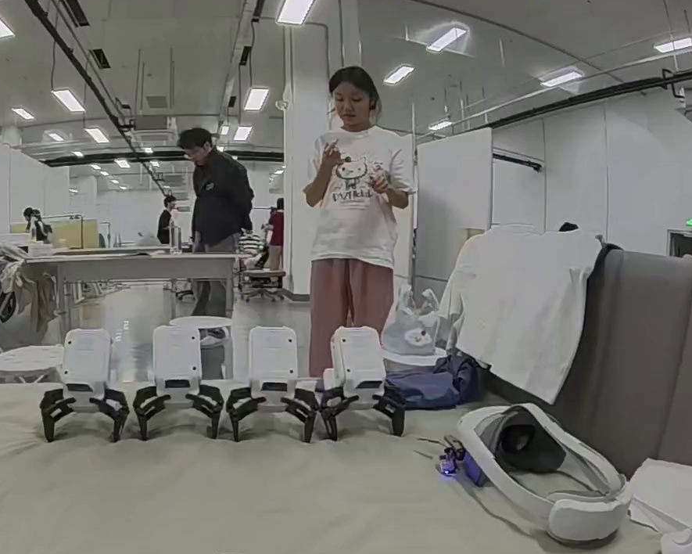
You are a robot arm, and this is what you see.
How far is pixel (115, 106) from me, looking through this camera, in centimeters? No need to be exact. 730 cm
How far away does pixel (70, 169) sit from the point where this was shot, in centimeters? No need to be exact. 702 cm
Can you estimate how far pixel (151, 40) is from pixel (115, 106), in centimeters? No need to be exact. 159 cm
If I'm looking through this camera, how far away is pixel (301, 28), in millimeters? 6011 mm
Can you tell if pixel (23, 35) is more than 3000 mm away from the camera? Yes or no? Yes
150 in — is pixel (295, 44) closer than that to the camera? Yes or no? No
